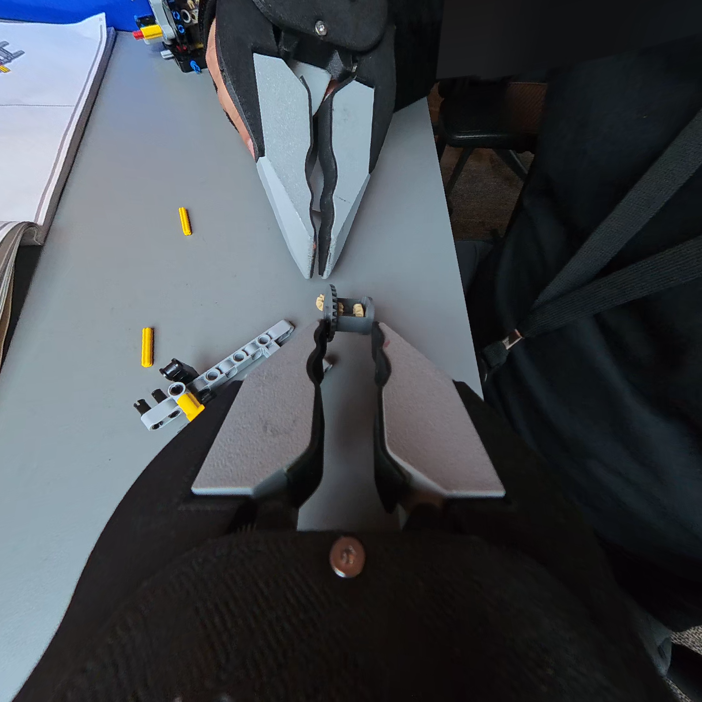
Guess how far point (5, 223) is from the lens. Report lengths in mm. I'd say 172 mm.
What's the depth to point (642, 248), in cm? I'd say 15.6 cm.
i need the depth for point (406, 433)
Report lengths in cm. That's 7.6 cm.
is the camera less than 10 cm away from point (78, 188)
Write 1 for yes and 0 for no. 0
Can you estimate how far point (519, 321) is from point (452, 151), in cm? The distance is about 146.5 cm.
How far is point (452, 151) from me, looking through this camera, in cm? 133.6 cm.
